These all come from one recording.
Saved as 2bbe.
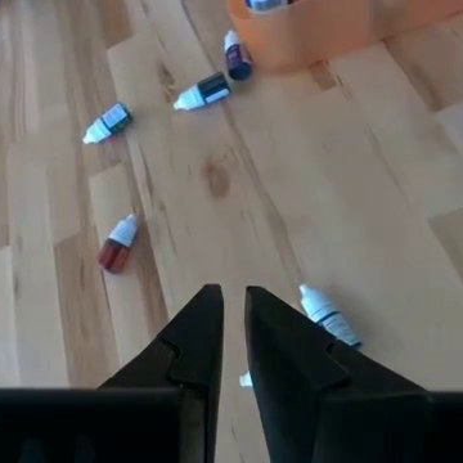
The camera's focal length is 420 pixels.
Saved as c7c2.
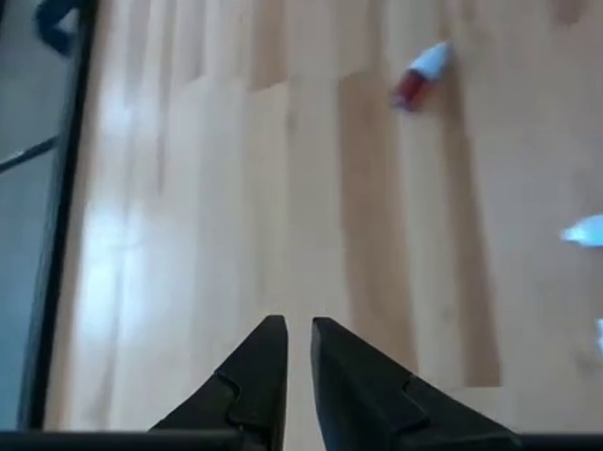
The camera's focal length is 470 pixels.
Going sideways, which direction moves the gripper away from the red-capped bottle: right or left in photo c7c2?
left
